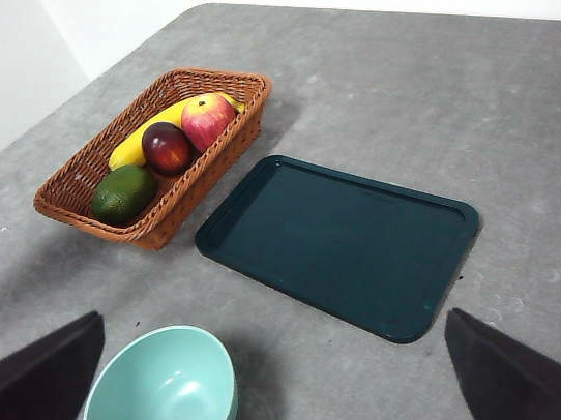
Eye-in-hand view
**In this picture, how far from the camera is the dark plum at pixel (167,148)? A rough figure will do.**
57 centimetres.

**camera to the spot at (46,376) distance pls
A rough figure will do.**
10 centimetres.

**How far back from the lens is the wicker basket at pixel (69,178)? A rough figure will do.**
59 centimetres.

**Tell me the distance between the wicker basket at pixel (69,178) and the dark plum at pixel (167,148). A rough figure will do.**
13 centimetres.

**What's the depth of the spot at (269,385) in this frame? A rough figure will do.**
40 centimetres.

